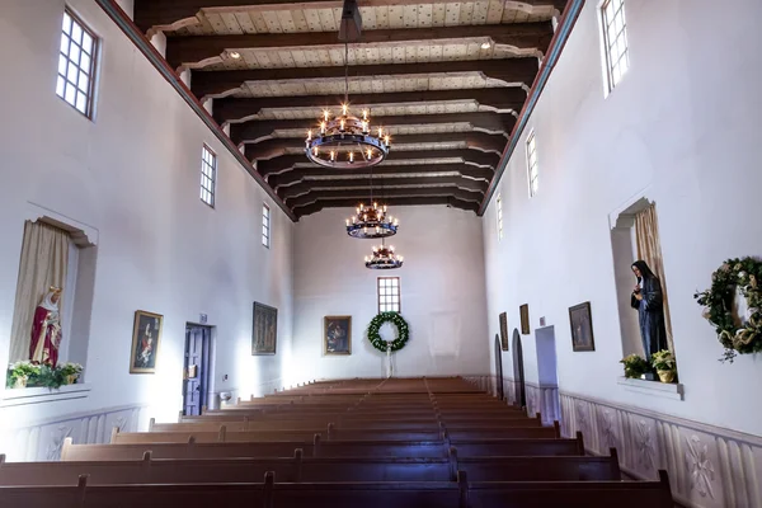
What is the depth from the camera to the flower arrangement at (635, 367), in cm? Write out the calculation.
Opposite edges: (623, 370), (653, 370)
Actual size across the line of sight ~ 35.2 cm
Apparent size = 653 - 623 = 30 px
Focal length ~ 530 px
Depth = focal length * actual size / apparent size = 530 * 35.2 / 30 = 621.9 cm
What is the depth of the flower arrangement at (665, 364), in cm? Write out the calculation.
Opposite edges: (664, 349), (664, 383)
Actual size across the line of sight ~ 35.1 cm
Apparent size = 383 - 349 = 34 px
Depth = focal length * actual size / apparent size = 530 * 35.1 / 34 = 547.1 cm
